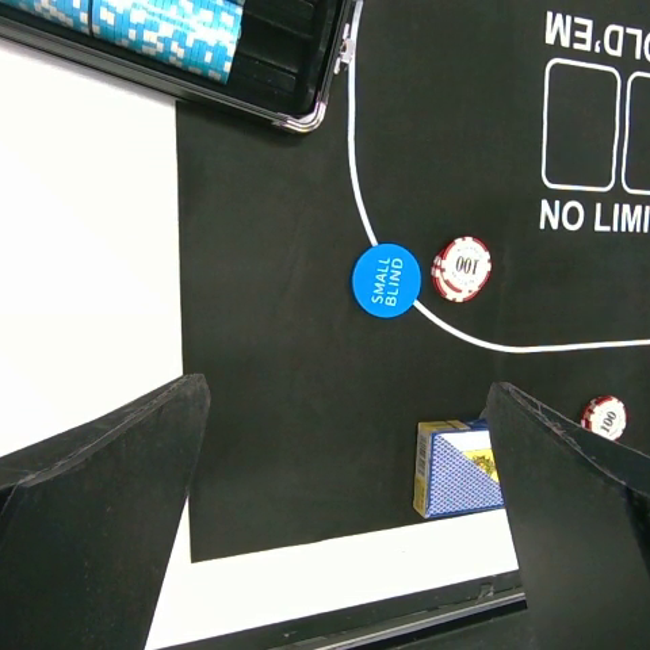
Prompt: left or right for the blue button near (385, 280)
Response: right

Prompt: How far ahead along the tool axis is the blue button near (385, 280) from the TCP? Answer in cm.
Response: 17.4

